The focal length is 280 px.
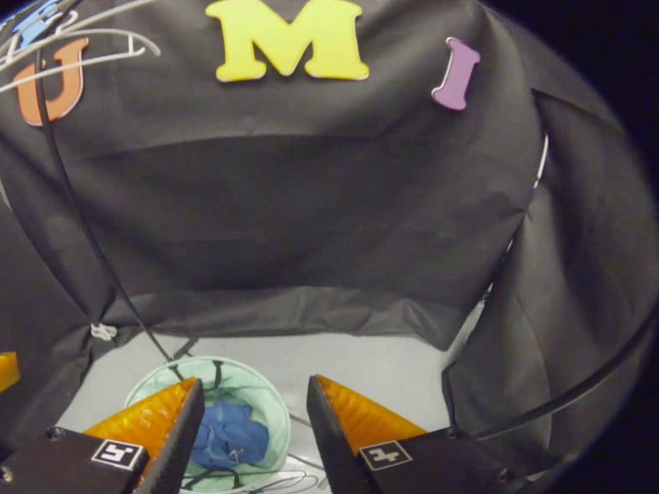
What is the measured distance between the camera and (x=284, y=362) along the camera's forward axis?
98.2cm

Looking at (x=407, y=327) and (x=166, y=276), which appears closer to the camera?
(x=166, y=276)

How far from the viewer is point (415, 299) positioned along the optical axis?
3.968 ft

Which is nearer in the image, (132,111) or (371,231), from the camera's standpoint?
(132,111)

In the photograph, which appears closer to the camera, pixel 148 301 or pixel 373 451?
pixel 373 451

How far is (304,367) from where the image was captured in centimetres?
97.1

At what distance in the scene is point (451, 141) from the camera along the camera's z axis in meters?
0.711

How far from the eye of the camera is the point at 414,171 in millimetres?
782

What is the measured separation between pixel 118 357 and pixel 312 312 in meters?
0.958

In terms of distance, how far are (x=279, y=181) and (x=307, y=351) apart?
0.752m

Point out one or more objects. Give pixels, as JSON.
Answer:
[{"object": "black pole", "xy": [82, 219]}]

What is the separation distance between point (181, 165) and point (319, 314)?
2.768 ft

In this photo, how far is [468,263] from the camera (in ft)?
3.487

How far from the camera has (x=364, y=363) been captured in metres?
0.998

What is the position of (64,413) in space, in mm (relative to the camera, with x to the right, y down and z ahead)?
(-1195, 897, 564)

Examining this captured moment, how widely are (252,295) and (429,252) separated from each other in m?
0.740

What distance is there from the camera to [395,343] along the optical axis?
1084mm

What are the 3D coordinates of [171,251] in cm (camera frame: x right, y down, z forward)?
(-52.2, 0.8, 80.3)
